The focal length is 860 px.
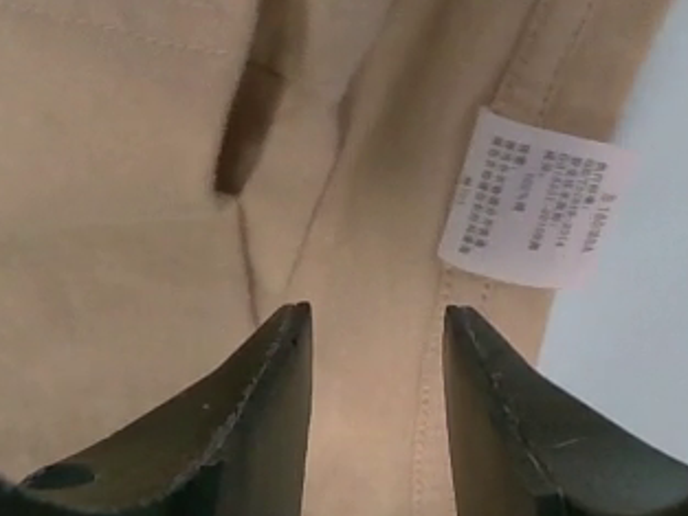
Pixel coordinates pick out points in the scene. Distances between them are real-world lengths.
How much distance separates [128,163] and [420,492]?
0.101m

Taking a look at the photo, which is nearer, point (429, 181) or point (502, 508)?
point (502, 508)

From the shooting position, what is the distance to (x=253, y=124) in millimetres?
180

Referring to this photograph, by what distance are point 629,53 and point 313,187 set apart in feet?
0.241

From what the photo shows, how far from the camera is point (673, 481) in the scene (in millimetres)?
63

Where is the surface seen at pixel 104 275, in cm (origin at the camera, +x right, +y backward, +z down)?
(-5.6, -19.2, 0.4)

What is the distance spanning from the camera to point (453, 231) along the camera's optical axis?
18.3 cm

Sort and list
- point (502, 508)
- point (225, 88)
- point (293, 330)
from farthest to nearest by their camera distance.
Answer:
1. point (225, 88)
2. point (293, 330)
3. point (502, 508)

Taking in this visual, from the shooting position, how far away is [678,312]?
19.6 cm

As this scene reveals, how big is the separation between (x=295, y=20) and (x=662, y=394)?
0.415 ft

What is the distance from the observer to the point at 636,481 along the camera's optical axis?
0.210 feet

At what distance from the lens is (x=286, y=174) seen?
0.183m

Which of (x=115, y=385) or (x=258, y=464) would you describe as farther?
(x=115, y=385)

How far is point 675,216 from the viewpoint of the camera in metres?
0.185

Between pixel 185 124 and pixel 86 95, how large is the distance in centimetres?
2.1

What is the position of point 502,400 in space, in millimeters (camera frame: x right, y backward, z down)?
(16, -89, 15)

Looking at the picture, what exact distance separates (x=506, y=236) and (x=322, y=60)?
0.056m

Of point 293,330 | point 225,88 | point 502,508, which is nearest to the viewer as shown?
point 502,508

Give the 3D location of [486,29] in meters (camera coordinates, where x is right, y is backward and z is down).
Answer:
(0.028, -0.167, -0.047)

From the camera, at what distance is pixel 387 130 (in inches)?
6.98

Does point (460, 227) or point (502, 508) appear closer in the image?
point (502, 508)

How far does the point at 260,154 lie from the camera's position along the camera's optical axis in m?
0.182

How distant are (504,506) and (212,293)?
12.4 centimetres
